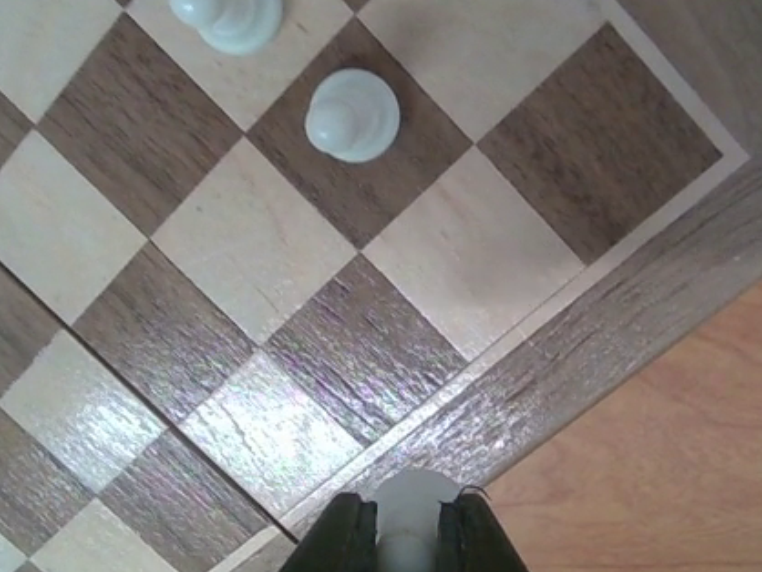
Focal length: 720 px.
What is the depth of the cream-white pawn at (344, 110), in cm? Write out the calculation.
Real span ≈ 1.6 cm
Edge pixels: (313, 95), (395, 136)
Span in the image = √((395 - 313)² + (136 - 95)²) = 92 px
Distance = focal length · real span / span in the image = 720 · 1.6 / 92 = 12.5 cm
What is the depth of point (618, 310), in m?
0.134
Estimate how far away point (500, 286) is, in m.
0.136
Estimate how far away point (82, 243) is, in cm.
14.4
